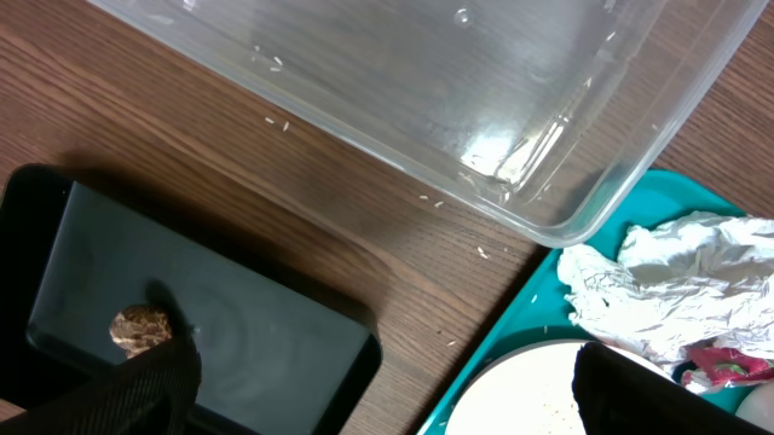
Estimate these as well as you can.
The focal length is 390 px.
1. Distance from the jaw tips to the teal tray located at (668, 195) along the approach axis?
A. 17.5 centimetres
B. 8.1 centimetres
A
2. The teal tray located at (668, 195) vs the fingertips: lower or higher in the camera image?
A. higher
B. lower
A
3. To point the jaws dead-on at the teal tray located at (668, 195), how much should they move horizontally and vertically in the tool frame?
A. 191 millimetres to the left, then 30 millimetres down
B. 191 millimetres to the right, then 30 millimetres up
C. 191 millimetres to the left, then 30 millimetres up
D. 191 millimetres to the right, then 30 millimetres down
D
